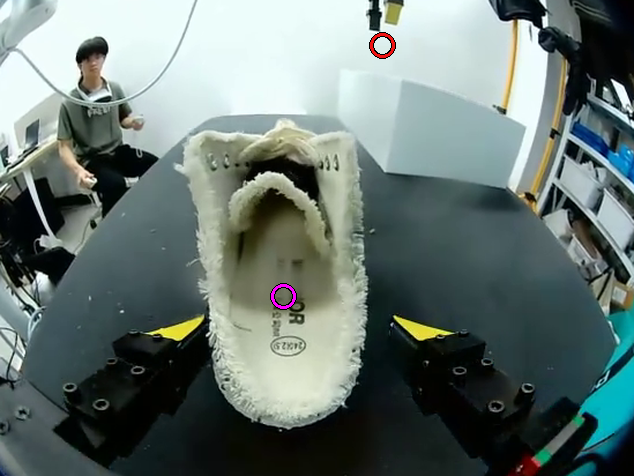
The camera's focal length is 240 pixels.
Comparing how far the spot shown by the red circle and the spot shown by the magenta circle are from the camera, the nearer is the spot shown by the magenta circle.
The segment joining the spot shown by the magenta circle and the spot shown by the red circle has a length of 1591 mm.
